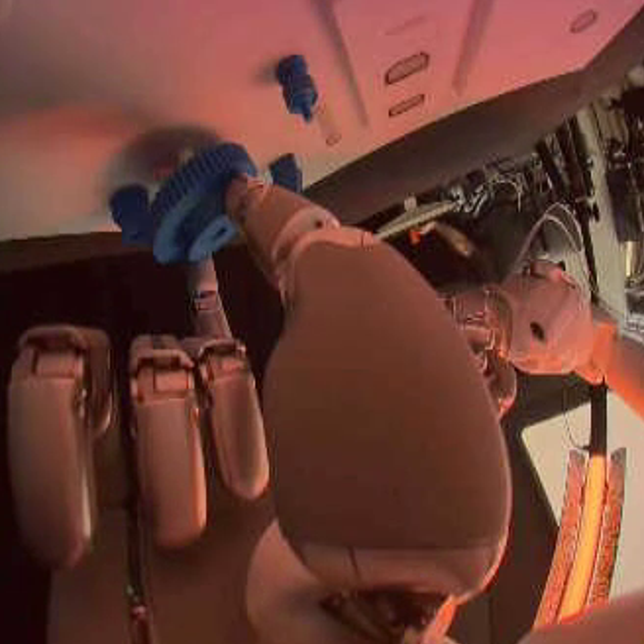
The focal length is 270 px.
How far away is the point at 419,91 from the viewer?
0.415 feet

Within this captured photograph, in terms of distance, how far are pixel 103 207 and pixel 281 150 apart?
10.9cm

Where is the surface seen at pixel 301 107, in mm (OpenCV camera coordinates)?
(-6, -67, 90)

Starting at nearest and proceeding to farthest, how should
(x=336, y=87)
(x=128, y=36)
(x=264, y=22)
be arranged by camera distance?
(x=128, y=36) < (x=264, y=22) < (x=336, y=87)

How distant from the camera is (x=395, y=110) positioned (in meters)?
0.141

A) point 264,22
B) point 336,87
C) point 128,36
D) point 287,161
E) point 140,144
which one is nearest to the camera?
point 128,36

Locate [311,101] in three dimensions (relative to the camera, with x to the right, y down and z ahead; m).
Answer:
(-0.002, -0.069, 0.090)

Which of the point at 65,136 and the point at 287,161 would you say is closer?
the point at 65,136

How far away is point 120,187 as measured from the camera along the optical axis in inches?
3.90

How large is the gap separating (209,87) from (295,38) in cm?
3.5

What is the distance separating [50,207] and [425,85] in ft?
0.660

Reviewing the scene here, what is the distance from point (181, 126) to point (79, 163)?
45mm

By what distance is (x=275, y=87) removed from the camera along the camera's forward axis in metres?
0.095

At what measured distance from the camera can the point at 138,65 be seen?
51mm

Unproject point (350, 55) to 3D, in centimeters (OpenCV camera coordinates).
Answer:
(1.5, -8.2, 8.4)

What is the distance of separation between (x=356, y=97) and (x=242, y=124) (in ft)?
0.206

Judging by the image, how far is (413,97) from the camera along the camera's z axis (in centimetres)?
13.1

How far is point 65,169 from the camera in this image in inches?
2.56

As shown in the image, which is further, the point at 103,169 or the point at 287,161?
the point at 287,161

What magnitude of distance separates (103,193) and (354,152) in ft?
0.599

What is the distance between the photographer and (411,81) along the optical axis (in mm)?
114

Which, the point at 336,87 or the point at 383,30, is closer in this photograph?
the point at 383,30

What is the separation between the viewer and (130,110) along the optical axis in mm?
65
